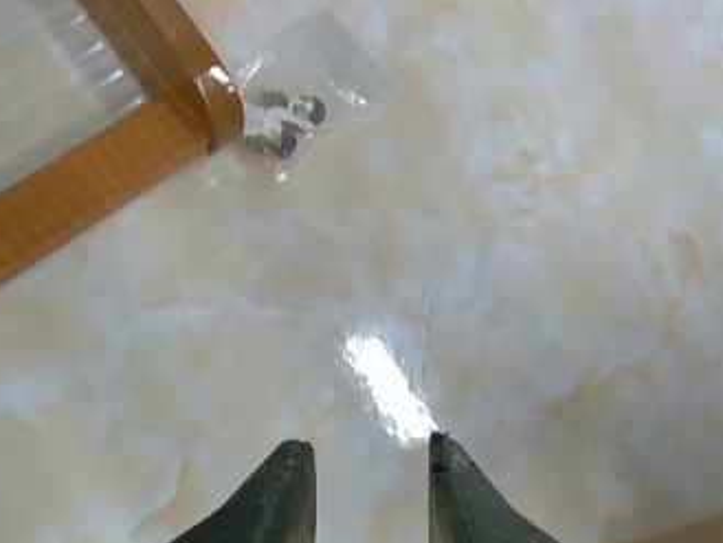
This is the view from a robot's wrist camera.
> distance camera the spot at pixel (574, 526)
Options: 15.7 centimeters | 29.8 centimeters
29.8 centimeters
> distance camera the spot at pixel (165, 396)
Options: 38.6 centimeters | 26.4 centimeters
26.4 centimeters
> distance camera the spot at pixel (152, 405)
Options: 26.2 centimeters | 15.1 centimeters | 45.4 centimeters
26.2 centimeters
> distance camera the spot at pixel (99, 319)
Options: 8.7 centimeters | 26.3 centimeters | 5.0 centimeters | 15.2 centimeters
26.3 centimeters
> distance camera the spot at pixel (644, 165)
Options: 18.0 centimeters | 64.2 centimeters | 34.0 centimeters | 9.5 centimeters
34.0 centimeters
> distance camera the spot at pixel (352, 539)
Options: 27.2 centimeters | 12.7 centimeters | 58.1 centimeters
27.2 centimeters
